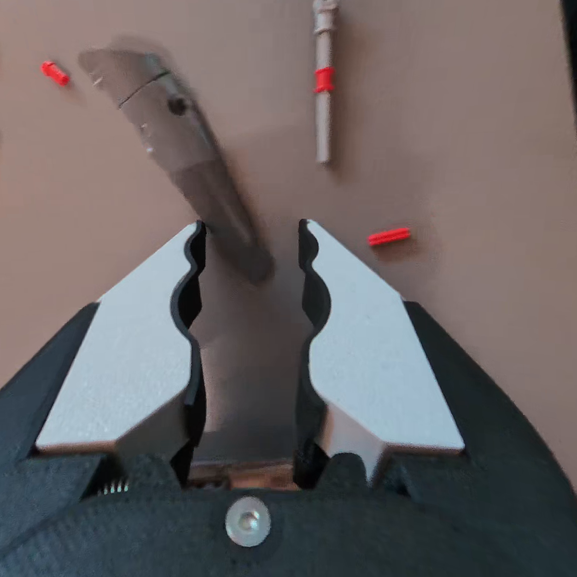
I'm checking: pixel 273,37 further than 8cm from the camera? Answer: Yep
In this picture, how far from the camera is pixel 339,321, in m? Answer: 0.089m
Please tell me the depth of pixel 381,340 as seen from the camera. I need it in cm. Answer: 8.5cm
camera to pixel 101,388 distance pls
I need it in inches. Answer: 2.7in
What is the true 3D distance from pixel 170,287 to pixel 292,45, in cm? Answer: 11.1cm
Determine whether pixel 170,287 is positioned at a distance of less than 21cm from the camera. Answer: Yep
